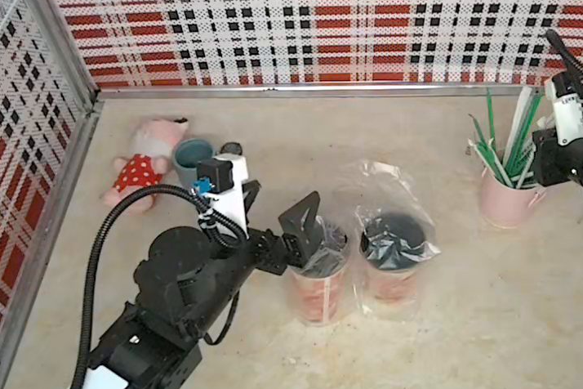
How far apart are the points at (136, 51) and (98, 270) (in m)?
0.69
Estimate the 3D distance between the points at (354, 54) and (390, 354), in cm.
61.6
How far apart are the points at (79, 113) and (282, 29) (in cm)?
47.2
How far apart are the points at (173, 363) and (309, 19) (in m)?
0.76
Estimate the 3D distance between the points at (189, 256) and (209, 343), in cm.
16.6
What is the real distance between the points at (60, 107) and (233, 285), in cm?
74.7
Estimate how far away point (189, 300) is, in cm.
56.7
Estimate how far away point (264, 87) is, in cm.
128.2
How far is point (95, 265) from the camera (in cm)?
62.2
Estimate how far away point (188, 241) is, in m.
0.57
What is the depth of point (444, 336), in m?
0.91
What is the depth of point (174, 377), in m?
0.56
